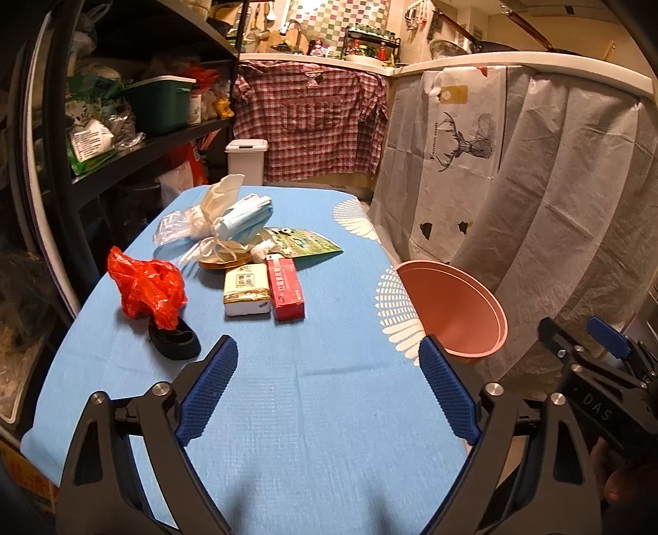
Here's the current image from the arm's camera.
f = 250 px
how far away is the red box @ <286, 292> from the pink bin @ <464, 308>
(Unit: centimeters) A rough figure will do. ~41 centimeters.
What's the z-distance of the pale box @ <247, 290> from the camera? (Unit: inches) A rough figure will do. ~11 inches.
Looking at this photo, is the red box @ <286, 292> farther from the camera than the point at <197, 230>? No.
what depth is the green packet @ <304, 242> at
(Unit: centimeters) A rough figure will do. ~39 centimeters.
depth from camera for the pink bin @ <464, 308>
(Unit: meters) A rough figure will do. ~0.50 meters.
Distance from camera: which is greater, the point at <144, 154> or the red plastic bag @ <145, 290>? The point at <144, 154>.
